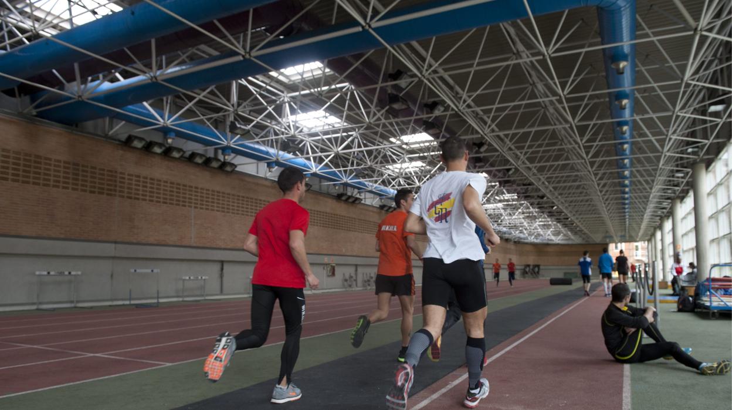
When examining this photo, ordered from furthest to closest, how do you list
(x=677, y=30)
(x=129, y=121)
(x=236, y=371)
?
1. (x=129, y=121)
2. (x=677, y=30)
3. (x=236, y=371)

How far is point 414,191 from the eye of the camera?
114 feet

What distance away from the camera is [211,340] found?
27.3 ft

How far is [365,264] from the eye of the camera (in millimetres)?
34094

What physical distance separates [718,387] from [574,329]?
478 centimetres

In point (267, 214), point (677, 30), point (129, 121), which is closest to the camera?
point (267, 214)

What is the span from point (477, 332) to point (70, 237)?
16.4 meters

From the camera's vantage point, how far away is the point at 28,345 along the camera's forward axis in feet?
25.9

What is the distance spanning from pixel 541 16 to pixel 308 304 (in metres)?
11.8

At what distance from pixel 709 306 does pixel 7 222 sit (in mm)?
18591

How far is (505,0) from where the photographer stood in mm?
9539

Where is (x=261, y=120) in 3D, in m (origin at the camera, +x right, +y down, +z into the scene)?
(-4.28, -3.46, 20.67)

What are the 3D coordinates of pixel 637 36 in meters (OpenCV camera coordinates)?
(8.13, -5.05, 15.06)

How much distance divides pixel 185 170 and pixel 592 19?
629 inches

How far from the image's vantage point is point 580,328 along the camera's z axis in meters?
9.41

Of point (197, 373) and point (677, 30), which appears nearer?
point (197, 373)

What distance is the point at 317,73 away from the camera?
1777 cm

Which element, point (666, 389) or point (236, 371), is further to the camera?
point (236, 371)

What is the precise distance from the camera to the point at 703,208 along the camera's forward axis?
2403cm

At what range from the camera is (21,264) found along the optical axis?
15.3 meters

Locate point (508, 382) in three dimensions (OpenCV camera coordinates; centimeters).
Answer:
(135, 168, 477)

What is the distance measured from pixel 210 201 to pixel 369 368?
59.4ft

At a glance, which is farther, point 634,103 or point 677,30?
point 634,103
